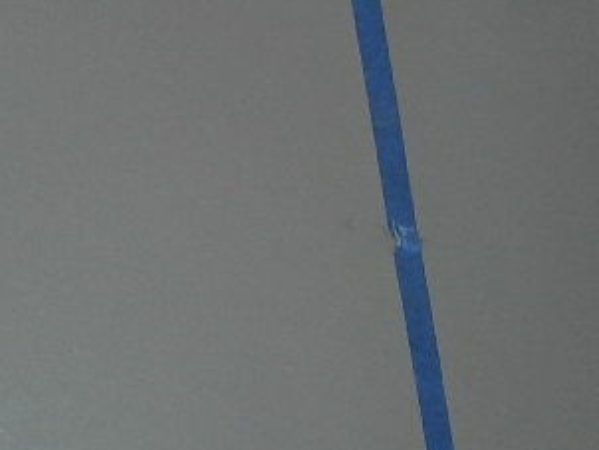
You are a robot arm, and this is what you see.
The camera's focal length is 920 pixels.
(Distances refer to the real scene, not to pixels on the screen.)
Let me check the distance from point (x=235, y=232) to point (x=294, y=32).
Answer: Straight line: 7.7 centimeters.
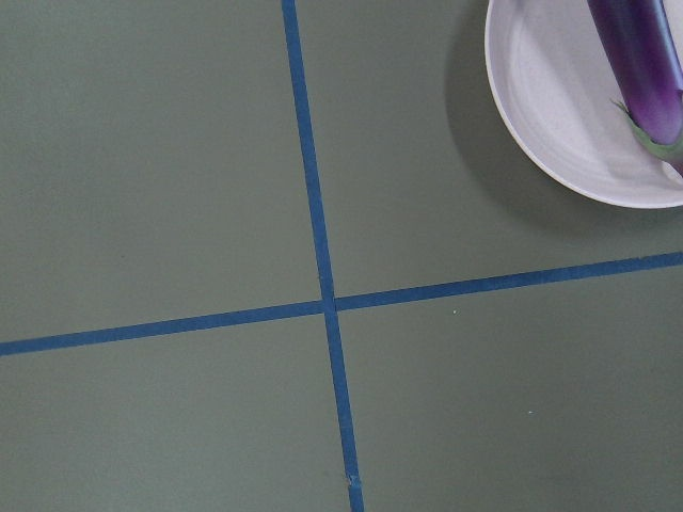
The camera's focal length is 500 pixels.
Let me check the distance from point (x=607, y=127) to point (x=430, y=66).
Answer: Straight line: 13.7 centimeters.
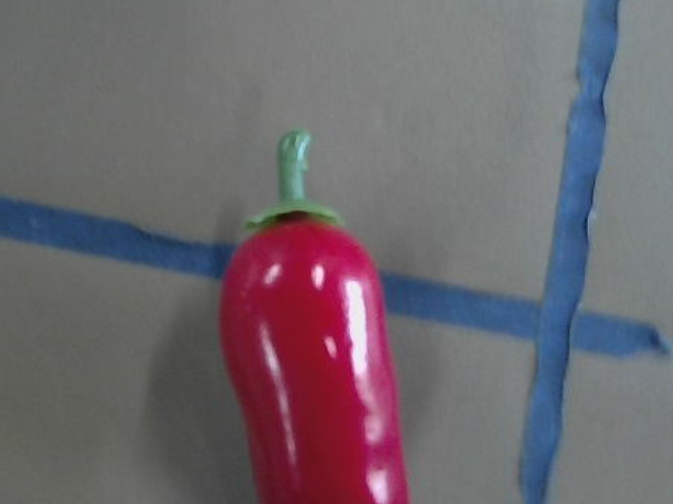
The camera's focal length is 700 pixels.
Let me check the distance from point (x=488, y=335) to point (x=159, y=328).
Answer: Straight line: 8.4 centimeters.
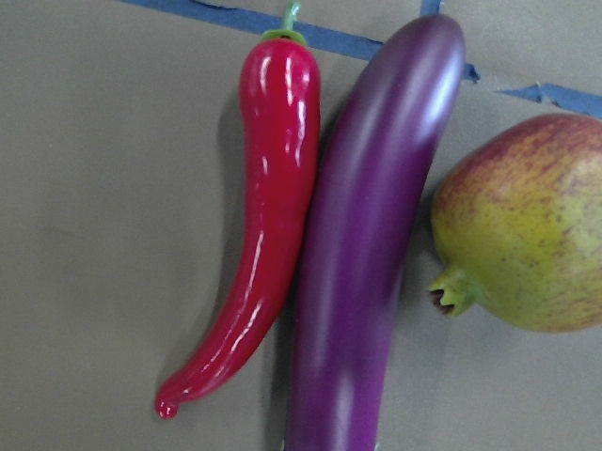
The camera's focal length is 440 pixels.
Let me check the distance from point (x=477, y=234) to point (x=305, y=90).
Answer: Straight line: 8.5 centimeters.
